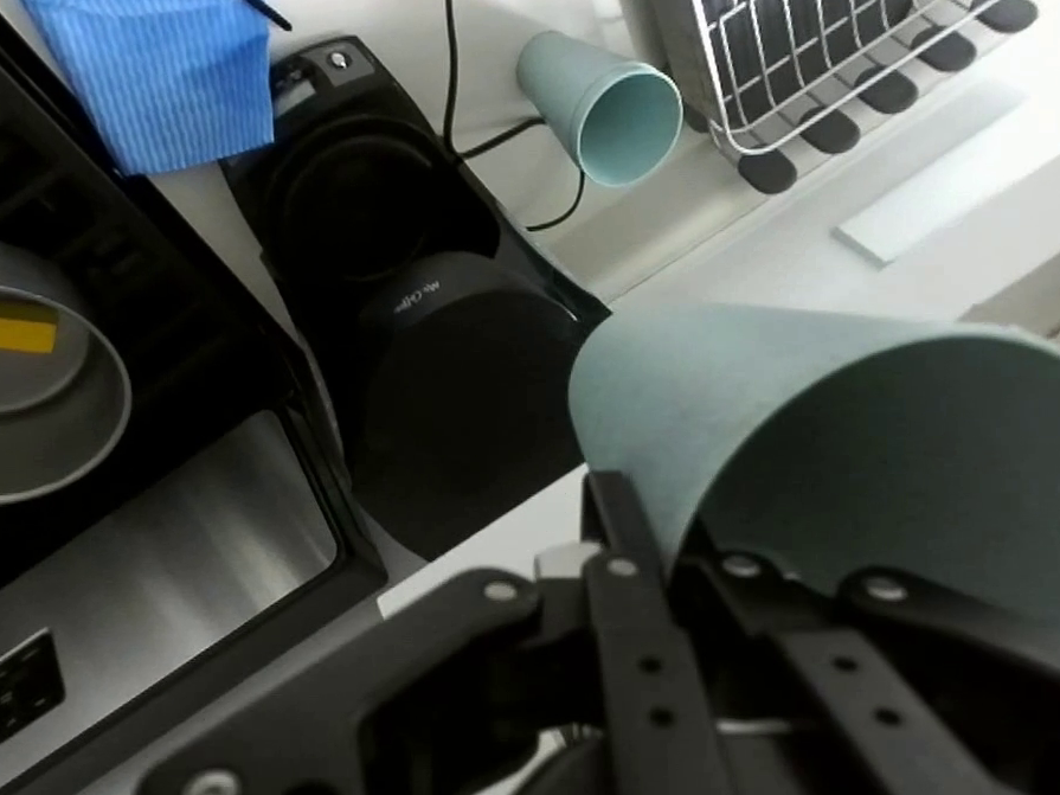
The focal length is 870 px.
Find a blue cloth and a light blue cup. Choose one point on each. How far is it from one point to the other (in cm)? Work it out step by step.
Blue cloth: at (162, 57), depth ≈ 61.5 cm
Light blue cup: at (561, 69), depth ≈ 66.9 cm
Offset in the image plane ≈ 28.8 cm
Depth offset = 66.9 − 61.5 = 5.4 cm
Distance = √(offset in the image plane² + depth offset²) = √(28.8² + 5.4²) = 29.3 cm
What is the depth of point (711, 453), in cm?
14.0
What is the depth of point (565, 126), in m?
0.656
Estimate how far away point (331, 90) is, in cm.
64.9
